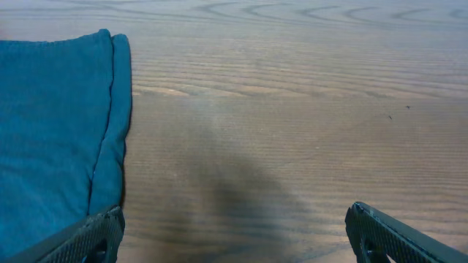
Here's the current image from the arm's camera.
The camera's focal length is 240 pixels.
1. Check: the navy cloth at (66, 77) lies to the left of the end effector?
yes
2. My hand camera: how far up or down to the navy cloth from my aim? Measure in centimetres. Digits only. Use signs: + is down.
-0.1
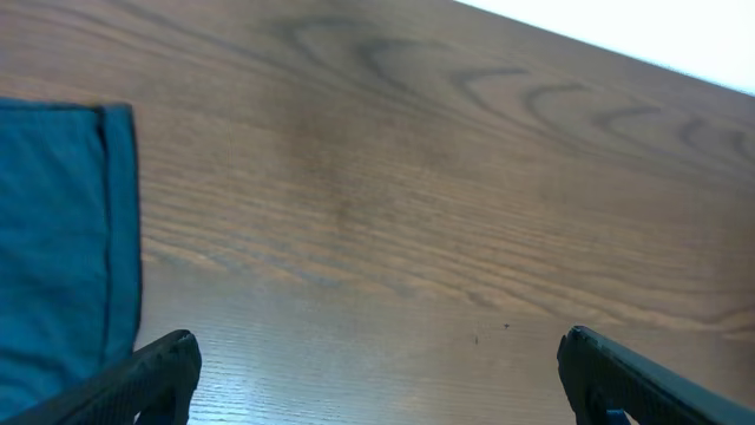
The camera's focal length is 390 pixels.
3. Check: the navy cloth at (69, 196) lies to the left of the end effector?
yes
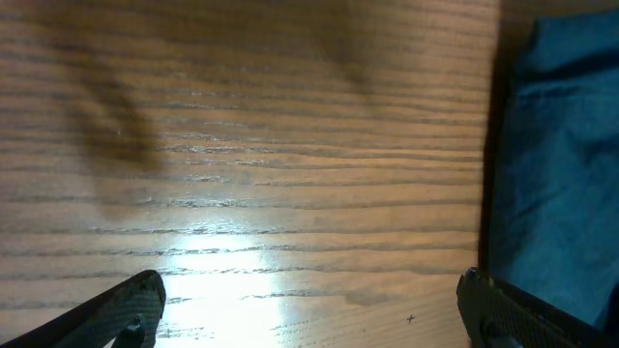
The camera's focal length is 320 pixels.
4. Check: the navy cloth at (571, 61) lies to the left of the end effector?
no
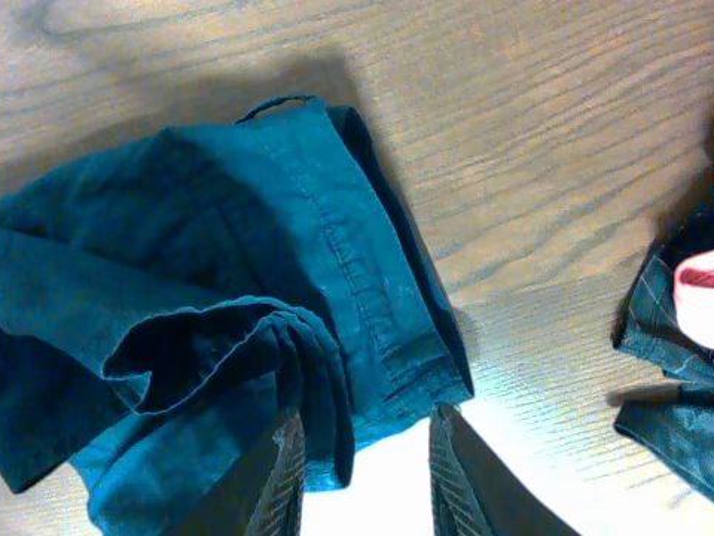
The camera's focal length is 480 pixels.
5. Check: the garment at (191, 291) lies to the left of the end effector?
yes
